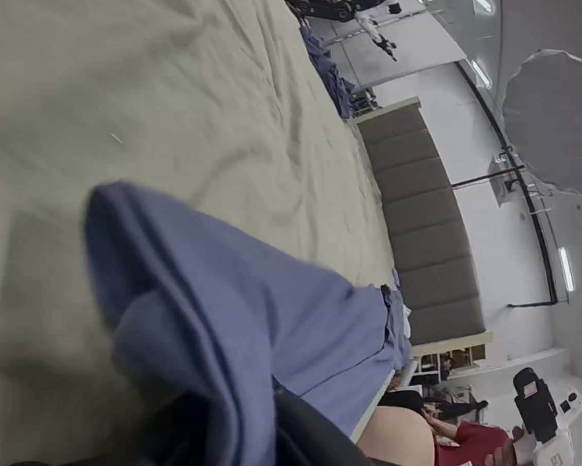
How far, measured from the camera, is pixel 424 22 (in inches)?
107.39

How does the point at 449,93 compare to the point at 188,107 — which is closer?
the point at 188,107

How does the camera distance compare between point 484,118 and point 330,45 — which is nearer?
point 330,45

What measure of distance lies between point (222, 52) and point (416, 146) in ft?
4.39

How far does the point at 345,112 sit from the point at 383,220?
19.34 inches

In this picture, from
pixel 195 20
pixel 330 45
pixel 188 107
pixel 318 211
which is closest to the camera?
pixel 188 107

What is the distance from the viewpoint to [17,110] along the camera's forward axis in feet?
0.19

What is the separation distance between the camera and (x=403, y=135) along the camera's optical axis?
1372mm

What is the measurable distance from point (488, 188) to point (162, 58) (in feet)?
24.76

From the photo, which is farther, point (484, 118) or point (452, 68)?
point (452, 68)

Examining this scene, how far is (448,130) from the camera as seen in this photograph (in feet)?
21.88

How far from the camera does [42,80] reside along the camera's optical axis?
0.07m

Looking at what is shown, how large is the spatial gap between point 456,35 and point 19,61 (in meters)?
10.42

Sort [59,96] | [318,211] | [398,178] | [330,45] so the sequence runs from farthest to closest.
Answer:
[330,45]
[398,178]
[318,211]
[59,96]

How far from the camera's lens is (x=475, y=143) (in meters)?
6.36

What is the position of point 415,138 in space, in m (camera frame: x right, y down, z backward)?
(0.624, -0.459, -1.338)

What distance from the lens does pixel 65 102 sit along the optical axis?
74 millimetres

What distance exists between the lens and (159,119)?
11.8cm

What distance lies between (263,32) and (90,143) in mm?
341

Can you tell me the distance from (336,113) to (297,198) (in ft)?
2.18

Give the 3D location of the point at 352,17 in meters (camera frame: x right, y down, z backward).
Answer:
(0.663, -2.020, -2.301)

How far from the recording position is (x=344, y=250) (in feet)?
1.25

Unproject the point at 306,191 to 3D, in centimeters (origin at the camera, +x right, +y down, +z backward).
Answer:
(1.5, -4.0, -28.5)
